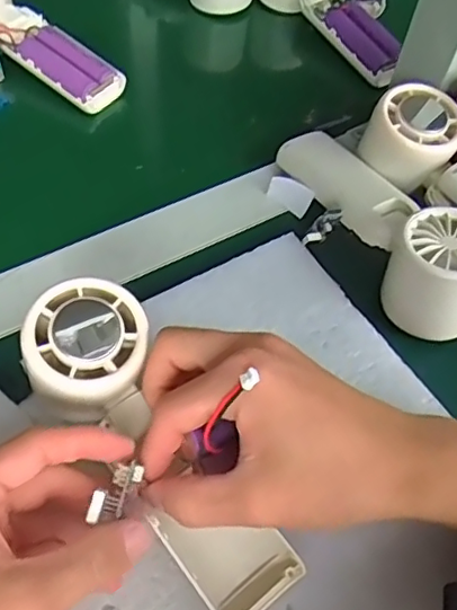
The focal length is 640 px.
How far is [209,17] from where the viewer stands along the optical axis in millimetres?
546

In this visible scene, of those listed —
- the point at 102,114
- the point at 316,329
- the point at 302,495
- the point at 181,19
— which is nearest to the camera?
the point at 302,495

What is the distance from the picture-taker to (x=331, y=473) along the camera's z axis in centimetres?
24.6

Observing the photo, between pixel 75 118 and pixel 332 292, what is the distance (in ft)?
0.765

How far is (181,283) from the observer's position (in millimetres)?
369

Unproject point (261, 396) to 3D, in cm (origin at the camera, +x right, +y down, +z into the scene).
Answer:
(1.3, 3.5, 24.6)

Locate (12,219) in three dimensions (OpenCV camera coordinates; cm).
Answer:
(-34.9, -13.9, 102.8)

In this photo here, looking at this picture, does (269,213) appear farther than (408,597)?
Yes

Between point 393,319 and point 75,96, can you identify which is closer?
point 393,319

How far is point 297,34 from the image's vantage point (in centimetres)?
54.4

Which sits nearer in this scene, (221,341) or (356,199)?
(221,341)

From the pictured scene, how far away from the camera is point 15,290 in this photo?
36.2 centimetres

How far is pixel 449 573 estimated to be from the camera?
0.949ft

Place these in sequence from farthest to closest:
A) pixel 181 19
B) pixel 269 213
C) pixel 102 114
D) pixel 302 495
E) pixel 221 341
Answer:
pixel 181 19 → pixel 102 114 → pixel 269 213 → pixel 221 341 → pixel 302 495

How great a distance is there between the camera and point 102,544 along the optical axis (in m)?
0.243

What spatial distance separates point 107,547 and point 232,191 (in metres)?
0.241

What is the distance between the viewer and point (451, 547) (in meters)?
0.291

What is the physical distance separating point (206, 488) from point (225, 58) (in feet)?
1.490

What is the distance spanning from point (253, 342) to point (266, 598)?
0.350 ft

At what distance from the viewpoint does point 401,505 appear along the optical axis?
248mm

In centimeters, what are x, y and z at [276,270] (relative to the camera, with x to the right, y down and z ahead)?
(2.8, -2.1, 37.7)

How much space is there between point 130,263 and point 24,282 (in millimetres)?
62
